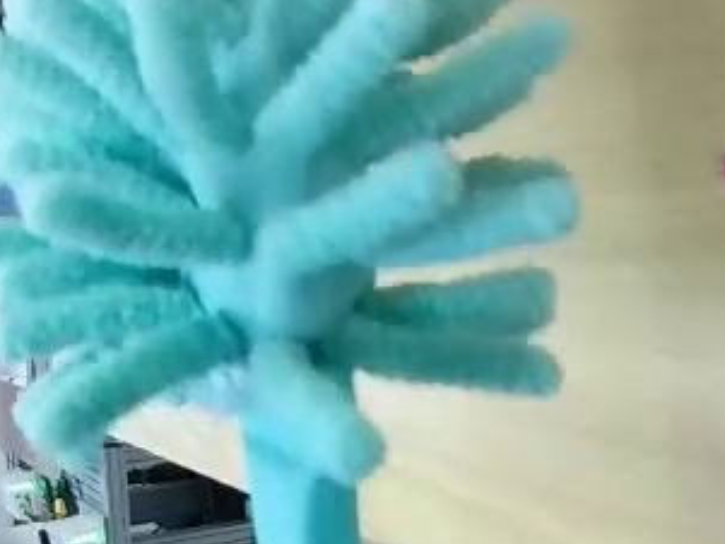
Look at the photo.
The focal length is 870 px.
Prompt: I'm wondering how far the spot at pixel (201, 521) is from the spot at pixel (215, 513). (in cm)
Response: 5.2 cm

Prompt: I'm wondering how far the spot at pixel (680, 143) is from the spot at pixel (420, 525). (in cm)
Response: 15.5 cm

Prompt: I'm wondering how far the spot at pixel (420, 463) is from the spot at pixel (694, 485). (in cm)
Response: 10.8 cm

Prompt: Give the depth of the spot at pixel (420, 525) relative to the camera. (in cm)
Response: 28.2 cm

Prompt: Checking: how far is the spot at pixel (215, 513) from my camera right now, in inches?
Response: 95.8 in

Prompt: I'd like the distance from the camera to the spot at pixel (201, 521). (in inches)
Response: 94.4 in

